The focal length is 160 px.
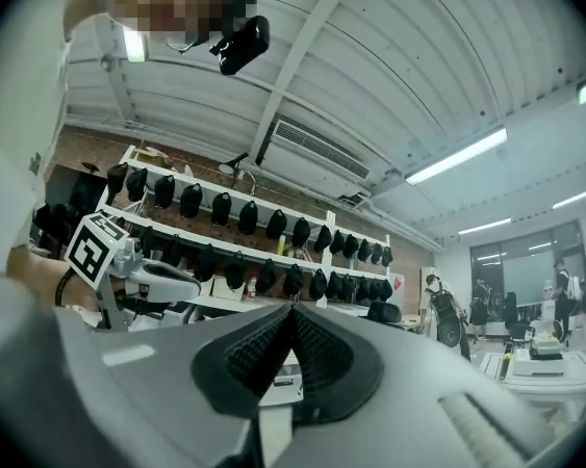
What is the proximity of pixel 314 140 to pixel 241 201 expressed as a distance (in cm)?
98.2

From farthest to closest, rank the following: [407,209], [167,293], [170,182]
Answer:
1. [407,209]
2. [170,182]
3. [167,293]

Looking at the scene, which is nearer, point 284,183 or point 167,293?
point 167,293

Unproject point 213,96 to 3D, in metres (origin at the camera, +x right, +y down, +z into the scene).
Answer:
(-0.865, -1.478, 1.227)

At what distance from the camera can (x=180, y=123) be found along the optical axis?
156.7cm

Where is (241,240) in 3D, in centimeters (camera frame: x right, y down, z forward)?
(-59.3, 8.1, 176.4)

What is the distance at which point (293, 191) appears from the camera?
2.184m

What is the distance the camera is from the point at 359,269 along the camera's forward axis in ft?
7.416

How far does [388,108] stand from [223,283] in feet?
7.065

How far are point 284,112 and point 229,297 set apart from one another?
186.9 cm

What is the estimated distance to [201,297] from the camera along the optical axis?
3.120 feet

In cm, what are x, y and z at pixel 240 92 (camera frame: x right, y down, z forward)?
(-53.6, -143.4, 119.1)

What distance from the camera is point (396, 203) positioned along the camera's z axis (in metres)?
2.584

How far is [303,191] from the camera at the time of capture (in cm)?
212.4

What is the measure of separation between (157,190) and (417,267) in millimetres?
4783

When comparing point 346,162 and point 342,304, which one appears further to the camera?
point 342,304

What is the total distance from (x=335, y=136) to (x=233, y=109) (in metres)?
1.217

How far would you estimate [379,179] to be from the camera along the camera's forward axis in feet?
6.922

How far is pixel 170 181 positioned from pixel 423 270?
15.889ft

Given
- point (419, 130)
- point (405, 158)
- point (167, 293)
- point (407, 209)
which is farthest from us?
point (407, 209)

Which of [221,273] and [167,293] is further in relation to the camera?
[221,273]

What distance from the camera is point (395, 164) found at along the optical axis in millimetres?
1499

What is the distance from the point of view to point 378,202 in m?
2.700
